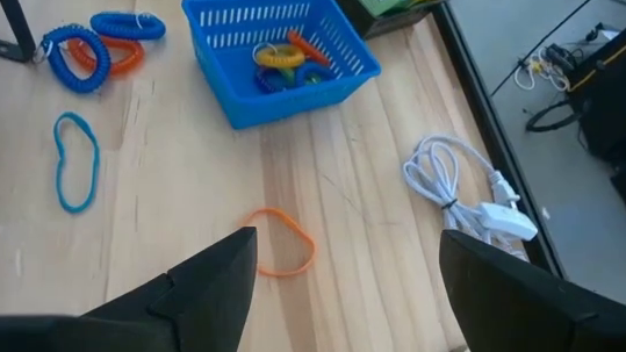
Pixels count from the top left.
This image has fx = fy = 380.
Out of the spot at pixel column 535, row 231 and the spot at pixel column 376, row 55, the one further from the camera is the spot at pixel column 376, row 55.
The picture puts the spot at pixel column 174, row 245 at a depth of 10.8 in.
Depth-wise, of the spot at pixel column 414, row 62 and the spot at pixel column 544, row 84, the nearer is the spot at pixel column 414, row 62.
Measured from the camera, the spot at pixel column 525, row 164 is 71.9 in away.
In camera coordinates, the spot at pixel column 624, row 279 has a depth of 66.7 in.
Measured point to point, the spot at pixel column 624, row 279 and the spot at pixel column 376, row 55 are 76.5 in apart.
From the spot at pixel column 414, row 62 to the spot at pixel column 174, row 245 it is 14.4 in.
